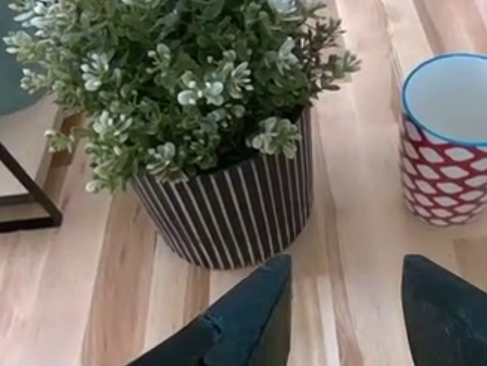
If the potted plant is handed over to where the red-and-white patterned mug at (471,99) sits, which way does it travel in the image, left or right? Right.
A crop window is centered on the red-and-white patterned mug. To re-center it on the potted plant, which way should it slide, right or left? Left.
If a portrait-mode effect kept the foreground crisp and blurred the background, which of the potted plant or the red-and-white patterned mug would end up blurrier? The red-and-white patterned mug.
Pulled directly away from the camera, would the potted plant lead the way ahead of the red-and-white patterned mug? No.
